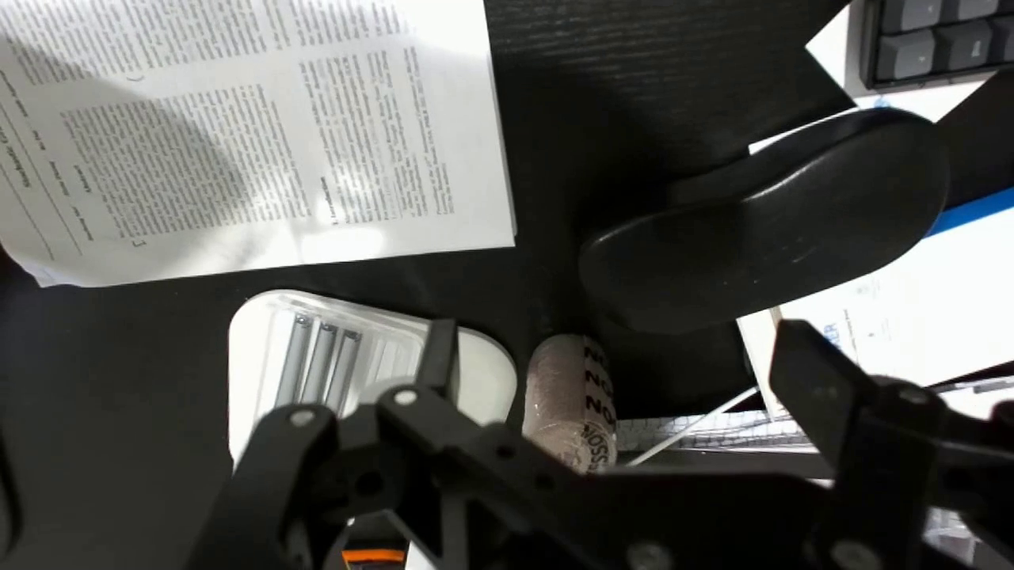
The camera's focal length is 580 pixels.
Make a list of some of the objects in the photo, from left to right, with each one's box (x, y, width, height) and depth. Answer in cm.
1. white paper: [0, 0, 513, 286], 29.4 cm
2. white plastic device: [229, 290, 288, 169], 34.6 cm
3. pink cylindrical roll: [523, 335, 93, 138], 28.9 cm
4. white paper: [738, 209, 276, 204], 30.5 cm
5. white paper: [748, 0, 245, 154], 26.4 cm
6. black keyboard: [860, 0, 154, 89], 24.0 cm

